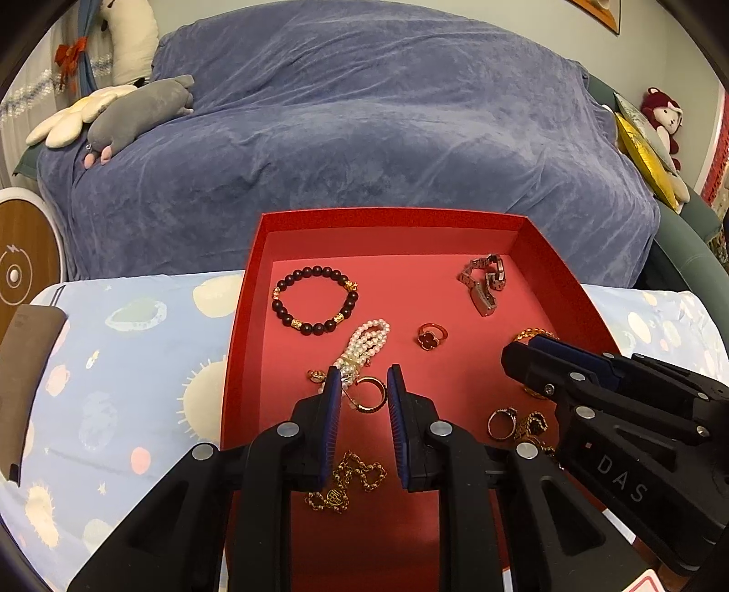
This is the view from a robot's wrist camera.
- how far between the blue-covered sofa at column 364, row 127 and the red tray at column 241, row 318
Give it in inches. Return JSON.
- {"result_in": 22.3}
- In three-dimensional space, how far apart are the spot at column 528, row 167 and the watch at column 484, row 283? Give it in inches. Return JSON.
- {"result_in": 22.1}
- Tell me the distance from the viewpoint to the red tray at column 241, row 318. Give it in inches. Return JSON.
- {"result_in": 5.6}
- Where along the depth axis is the watch at column 484, row 283, counting from the camera? Give it in inches. Return JSON.
- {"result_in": 9.1}
- Between the blue-covered sofa at column 364, row 127 and the spot at column 500, row 426, which is nearer the lens? Return JSON.
- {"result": "spot at column 500, row 426"}
